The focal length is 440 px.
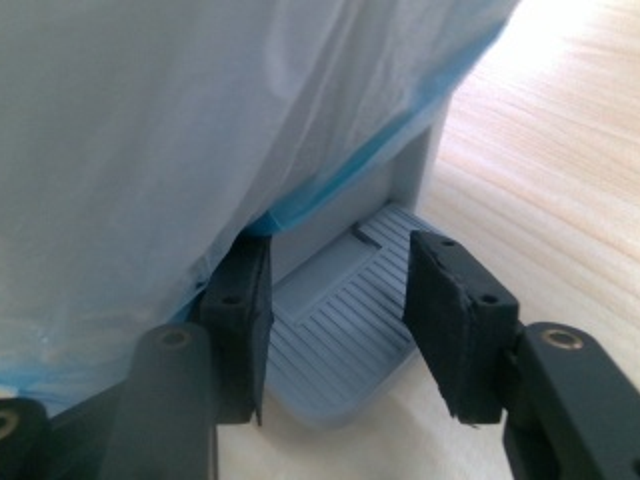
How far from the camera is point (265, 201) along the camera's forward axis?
0.285ft

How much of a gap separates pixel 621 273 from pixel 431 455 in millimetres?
95

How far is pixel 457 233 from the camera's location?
0.566 feet

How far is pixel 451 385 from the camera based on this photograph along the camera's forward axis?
0.08 metres

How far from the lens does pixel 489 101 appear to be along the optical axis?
0.22 meters

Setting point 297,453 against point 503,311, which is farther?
point 297,453

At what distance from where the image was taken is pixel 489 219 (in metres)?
0.18

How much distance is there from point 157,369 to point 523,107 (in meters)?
0.22

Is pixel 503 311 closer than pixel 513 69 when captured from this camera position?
Yes

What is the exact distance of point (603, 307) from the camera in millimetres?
149

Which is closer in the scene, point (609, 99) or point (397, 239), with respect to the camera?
point (397, 239)

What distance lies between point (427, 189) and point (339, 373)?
0.09m

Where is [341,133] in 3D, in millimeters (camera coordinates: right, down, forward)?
(4, -22, 89)

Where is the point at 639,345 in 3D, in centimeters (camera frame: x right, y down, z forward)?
(10.0, 3.3, 14.0)

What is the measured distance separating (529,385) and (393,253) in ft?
0.33

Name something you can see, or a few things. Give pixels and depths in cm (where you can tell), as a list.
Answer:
- ribbed pedal (335, 339): 13.3 cm
- bag (129, 129)

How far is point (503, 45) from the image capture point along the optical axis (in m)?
0.26

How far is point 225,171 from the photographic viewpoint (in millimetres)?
74
